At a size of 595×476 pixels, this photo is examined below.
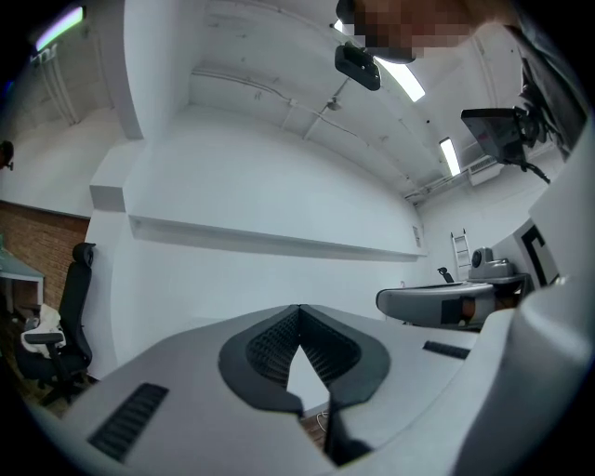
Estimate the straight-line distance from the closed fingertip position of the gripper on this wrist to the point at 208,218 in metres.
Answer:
1.271

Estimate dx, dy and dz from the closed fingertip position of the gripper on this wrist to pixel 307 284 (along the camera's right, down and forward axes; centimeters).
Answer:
(9.5, 47.8, 141.8)

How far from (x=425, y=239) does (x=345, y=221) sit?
3.554 m

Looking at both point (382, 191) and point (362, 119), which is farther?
point (382, 191)

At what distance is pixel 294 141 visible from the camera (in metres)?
1.848

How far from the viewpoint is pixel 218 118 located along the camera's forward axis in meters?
1.381

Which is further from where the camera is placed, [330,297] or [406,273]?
[406,273]

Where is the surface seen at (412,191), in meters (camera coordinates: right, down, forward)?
(3.043, -1.223, 3.043)

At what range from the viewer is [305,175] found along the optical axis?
1.740 meters

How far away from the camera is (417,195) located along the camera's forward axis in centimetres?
318.9

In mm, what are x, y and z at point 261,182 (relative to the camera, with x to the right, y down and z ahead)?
(-388, -579, 1418)

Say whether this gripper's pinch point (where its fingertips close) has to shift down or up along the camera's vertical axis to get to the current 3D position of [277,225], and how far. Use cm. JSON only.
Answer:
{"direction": "up", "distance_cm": 16.6}

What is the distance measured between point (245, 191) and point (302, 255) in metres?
0.924

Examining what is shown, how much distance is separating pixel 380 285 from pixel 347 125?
2.711m

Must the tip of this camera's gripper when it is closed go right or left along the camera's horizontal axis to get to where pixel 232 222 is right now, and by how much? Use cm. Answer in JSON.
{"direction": "left", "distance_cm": 58.7}

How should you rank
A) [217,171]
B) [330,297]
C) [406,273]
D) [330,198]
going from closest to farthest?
[217,171] → [330,297] → [330,198] → [406,273]

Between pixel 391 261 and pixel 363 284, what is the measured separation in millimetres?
1018

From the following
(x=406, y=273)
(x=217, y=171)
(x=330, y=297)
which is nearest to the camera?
(x=217, y=171)

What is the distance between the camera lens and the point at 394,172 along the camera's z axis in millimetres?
2552

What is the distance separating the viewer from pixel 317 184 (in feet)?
5.882

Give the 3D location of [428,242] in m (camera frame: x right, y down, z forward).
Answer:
(3.873, 0.161, 3.305)

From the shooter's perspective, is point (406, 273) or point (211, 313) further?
point (406, 273)

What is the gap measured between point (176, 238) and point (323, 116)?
233.1 centimetres

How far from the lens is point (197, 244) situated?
113.7 cm

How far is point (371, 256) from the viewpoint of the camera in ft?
7.103

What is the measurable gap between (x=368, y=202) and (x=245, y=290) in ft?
7.563

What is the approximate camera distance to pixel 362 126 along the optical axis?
1.850 m
